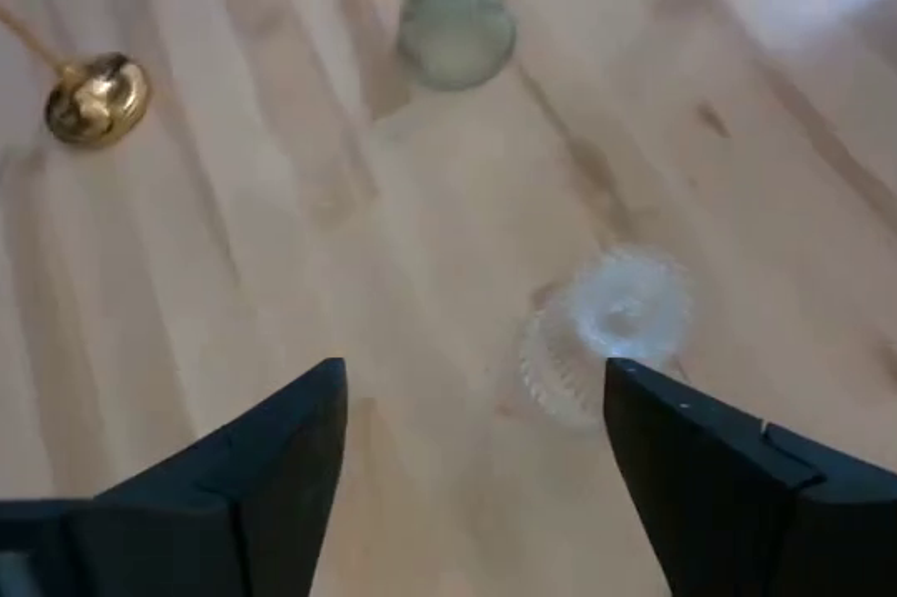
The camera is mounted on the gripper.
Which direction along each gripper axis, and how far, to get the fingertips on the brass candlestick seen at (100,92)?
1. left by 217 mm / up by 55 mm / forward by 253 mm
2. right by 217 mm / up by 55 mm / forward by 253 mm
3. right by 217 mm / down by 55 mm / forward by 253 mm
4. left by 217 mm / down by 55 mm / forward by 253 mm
1.
